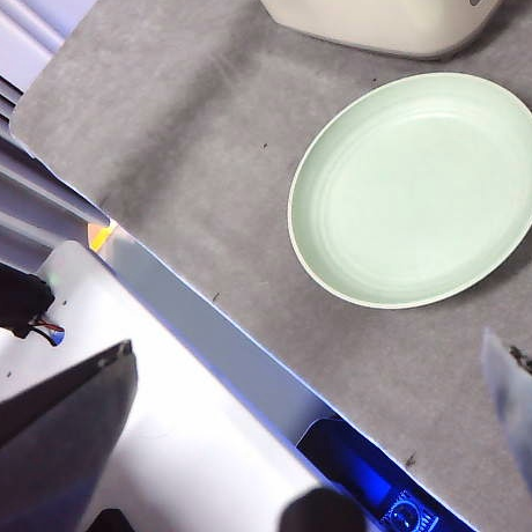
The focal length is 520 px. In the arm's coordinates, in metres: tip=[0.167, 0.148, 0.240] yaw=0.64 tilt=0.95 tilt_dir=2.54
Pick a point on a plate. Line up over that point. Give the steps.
Plate: at (416, 190)
Spot straight below the gripper: (467, 467)
Error right in the image ≈ -0.008 m
Error up in the image ≈ 0.200 m
Image right, in the arm's axes = (cos(yaw), sin(yaw)) = (cos(0.64), sin(0.64)) = (0.802, 0.597)
Image up, in the arm's axes = (-sin(yaw), cos(yaw)) = (-0.597, 0.802)
Move = error right · image right + error up · image up = -0.008 · (0.802, 0.597) + 0.200 · (-0.597, 0.802) = (-0.126, 0.156) m
Target = tip + move = (0.167, 0.148) + (-0.126, 0.156) = (0.041, 0.304) m
Distance to move = √((-0.126)² + 0.156²) = 0.201 m
Lined up to begin with (within 0.02 m)? 0.201 ≥ 0.02, so no
